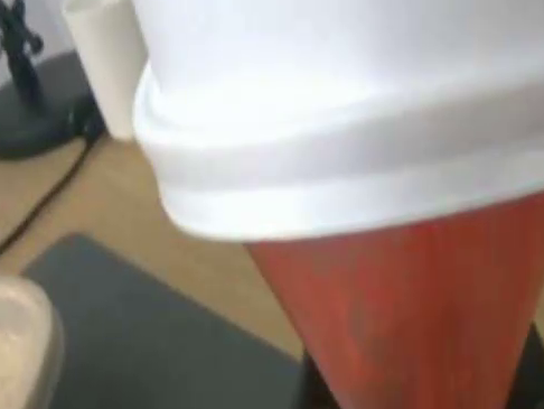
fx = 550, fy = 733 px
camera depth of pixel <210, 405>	30.3 cm
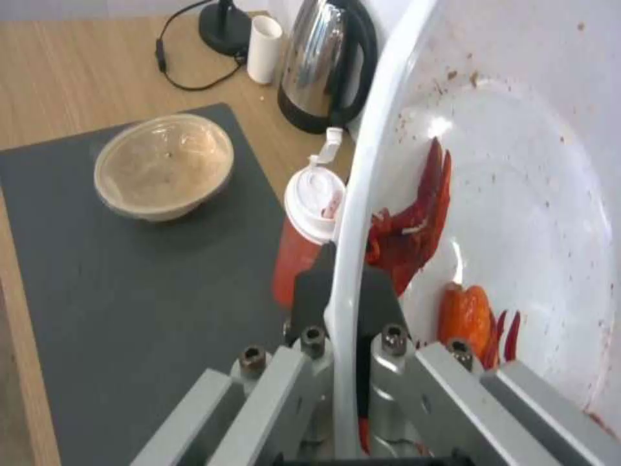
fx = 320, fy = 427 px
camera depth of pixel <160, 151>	53.8 cm
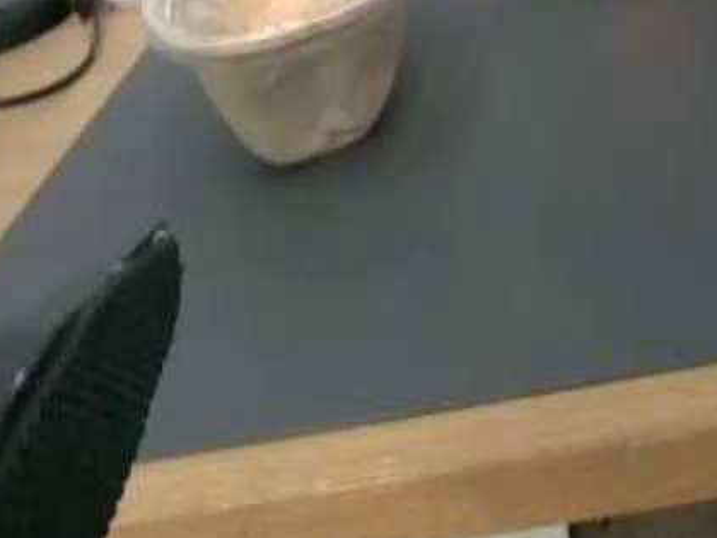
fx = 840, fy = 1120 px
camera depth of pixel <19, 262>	40.6 cm
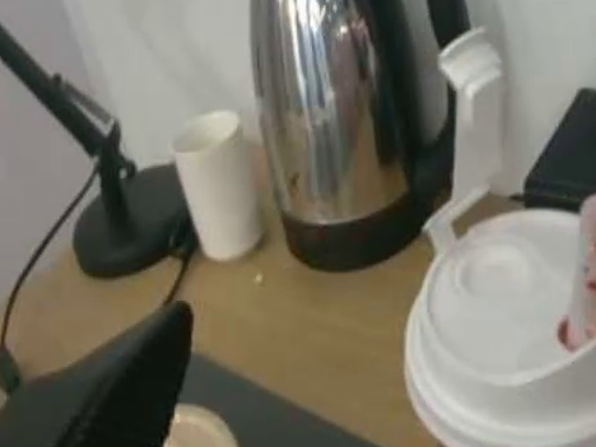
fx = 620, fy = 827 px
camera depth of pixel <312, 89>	52.7 cm
